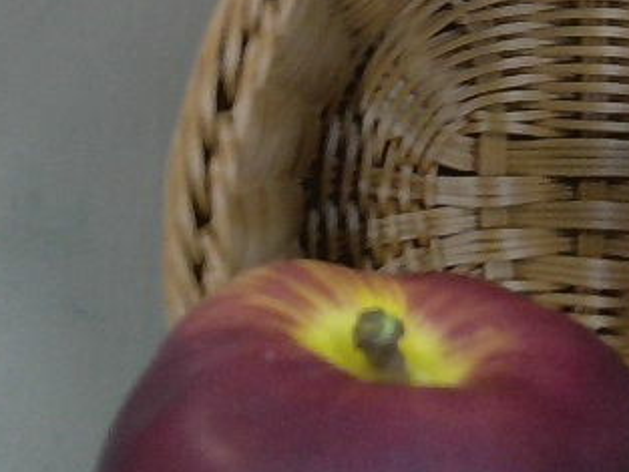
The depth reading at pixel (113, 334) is twenty-eight centimetres.
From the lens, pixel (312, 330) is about fifteen centimetres away.
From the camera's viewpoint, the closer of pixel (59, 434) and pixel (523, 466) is pixel (523, 466).
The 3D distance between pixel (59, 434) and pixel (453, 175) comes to fourteen centimetres.
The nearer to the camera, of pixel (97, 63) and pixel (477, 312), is pixel (477, 312).
